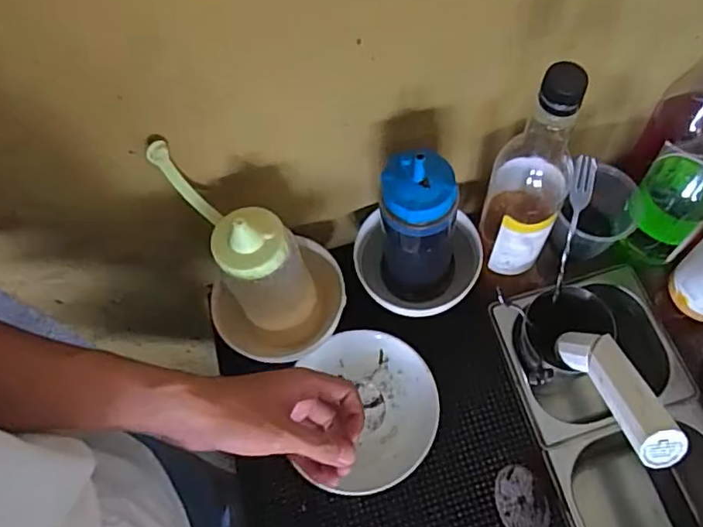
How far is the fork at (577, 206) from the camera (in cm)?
53.6
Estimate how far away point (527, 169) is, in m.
0.470
